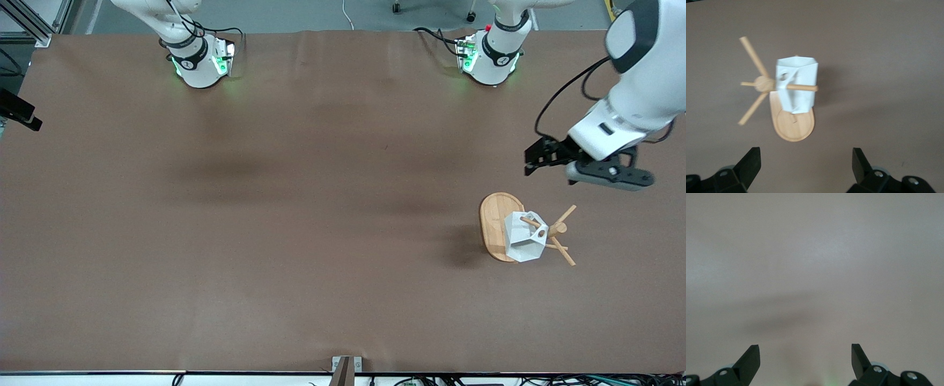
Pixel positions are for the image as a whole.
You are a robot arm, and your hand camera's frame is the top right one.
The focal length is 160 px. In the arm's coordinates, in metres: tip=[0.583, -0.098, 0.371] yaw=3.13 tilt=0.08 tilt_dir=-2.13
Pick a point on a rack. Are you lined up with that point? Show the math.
Rack: at (793, 128)
Where the gripper would land: (808, 114)
Offset right in the picture ≈ -0.051 m
Offset up in the picture ≈ -0.044 m
Picture right, in the arm's axes = (cos(yaw), sin(yaw)) = (cos(3.13), sin(3.13)) = (-1.000, 0.012)
Picture up, in the arm's axes = (-sin(yaw), cos(yaw)) = (-0.012, -1.000)
Move = offset right × picture right + offset up × picture up = -0.051 × (-1.000, 0.012) + (-0.044) × (-0.012, -1.000) = (0.052, 0.043) m
Target = tip + move = (0.583, -0.098) + (0.052, 0.043) = (0.635, -0.055) m
Distance to move = √(0.052² + 0.043²) = 0.067 m
Lined up (within 0.02 m)? 0.067 ≥ 0.02, so no
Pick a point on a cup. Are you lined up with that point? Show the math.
Cup: at (800, 72)
Where the gripper would land: (808, 114)
Offset right in the picture ≈ -0.010 m
Offset up in the picture ≈ 0.105 m
Picture right, in the arm's axes = (cos(yaw), sin(yaw)) = (cos(3.13), sin(3.13)) = (-1.000, 0.012)
Picture up, in the arm's axes = (-sin(yaw), cos(yaw)) = (-0.012, -1.000)
Move = offset right × picture right + offset up × picture up = -0.010 × (-1.000, 0.012) + 0.105 × (-0.012, -1.000) = (0.009, -0.105) m
Target = tip + move = (0.583, -0.098) + (0.009, -0.105) = (0.592, -0.203) m
Distance to move = √(0.009² + (-0.105)²) = 0.105 m
Lined up (within 0.02 m)? 0.105 ≥ 0.02, so no
